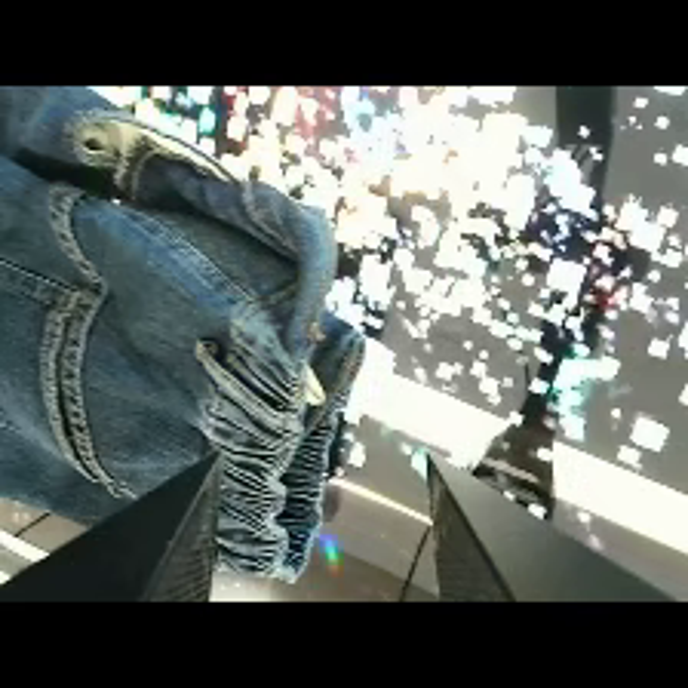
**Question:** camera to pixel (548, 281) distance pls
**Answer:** Approximately 30 cm.

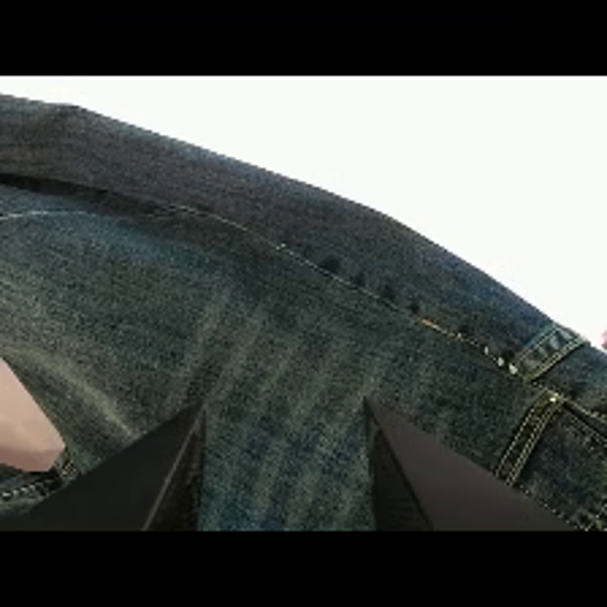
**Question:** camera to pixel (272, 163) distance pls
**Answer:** Approximately 34 cm.

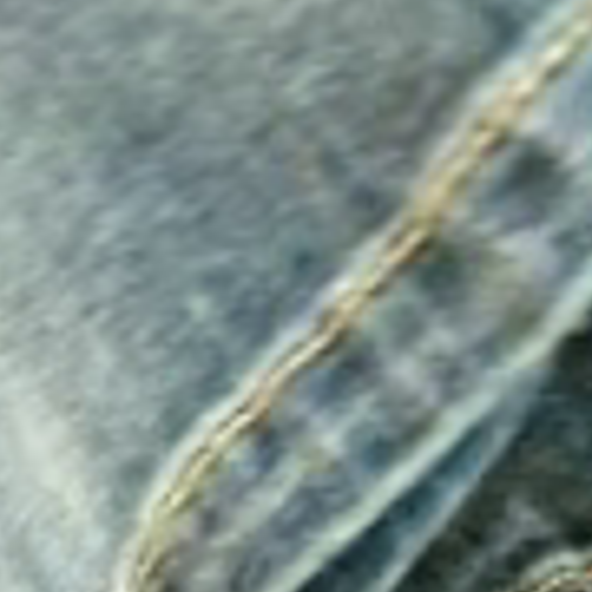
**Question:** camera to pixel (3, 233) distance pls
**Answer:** Approximately 17 cm.

